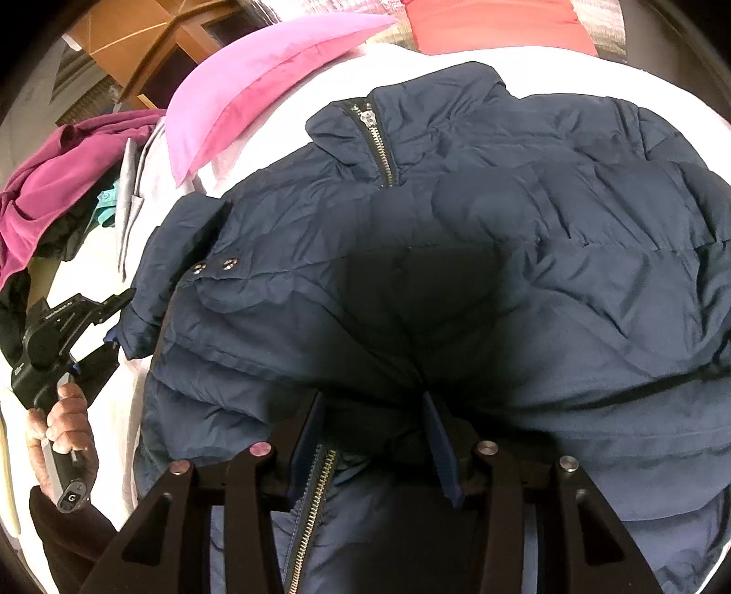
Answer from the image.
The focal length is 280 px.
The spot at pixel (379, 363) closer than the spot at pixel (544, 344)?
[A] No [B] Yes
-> [A] No
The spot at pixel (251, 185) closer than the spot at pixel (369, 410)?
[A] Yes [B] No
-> [B] No
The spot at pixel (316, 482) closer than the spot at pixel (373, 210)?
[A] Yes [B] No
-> [A] Yes
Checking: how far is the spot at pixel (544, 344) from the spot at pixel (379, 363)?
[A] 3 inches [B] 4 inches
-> [A] 3 inches
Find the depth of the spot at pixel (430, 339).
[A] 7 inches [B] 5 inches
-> [B] 5 inches
